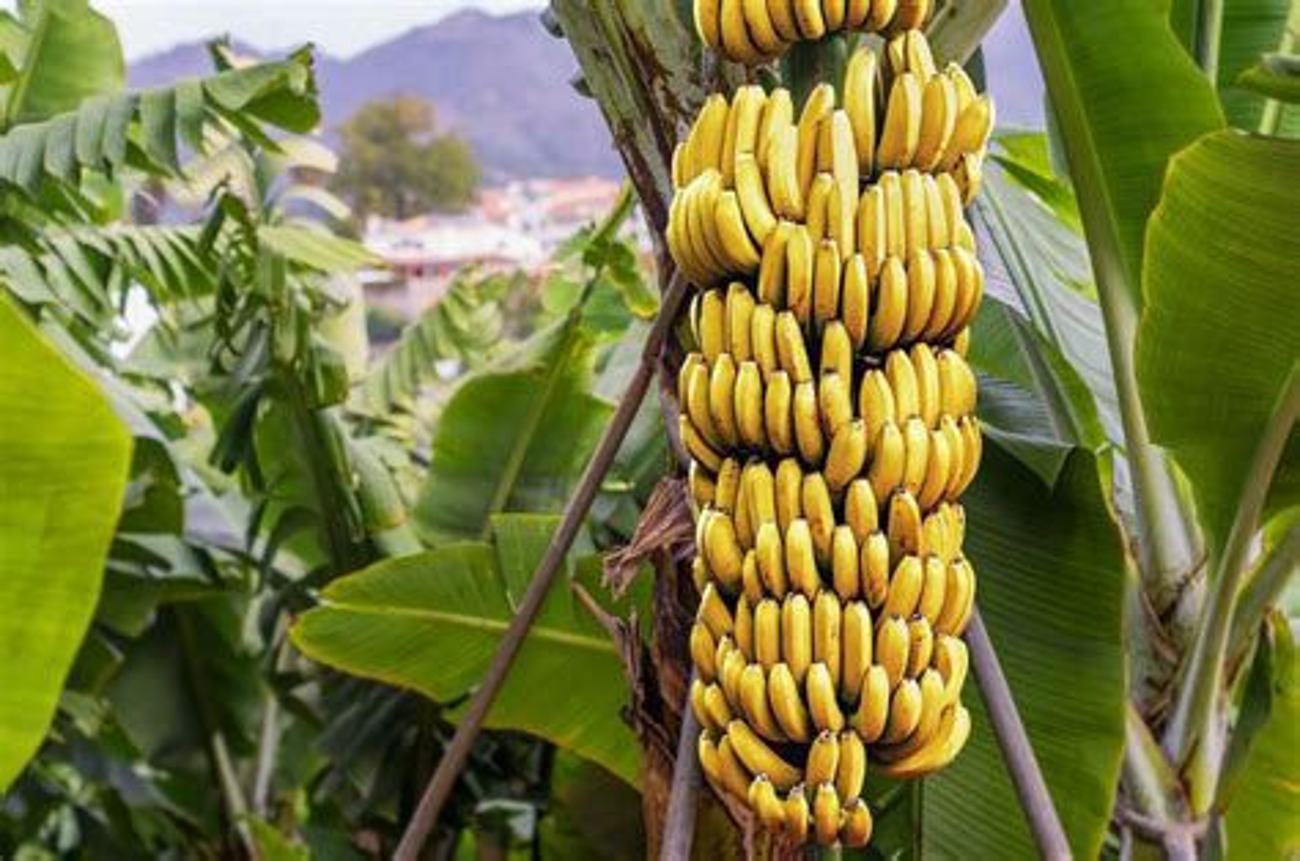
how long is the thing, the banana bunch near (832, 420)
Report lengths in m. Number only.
1.0
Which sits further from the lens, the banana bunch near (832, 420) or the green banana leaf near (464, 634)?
green banana leaf
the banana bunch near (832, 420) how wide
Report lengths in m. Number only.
0.4
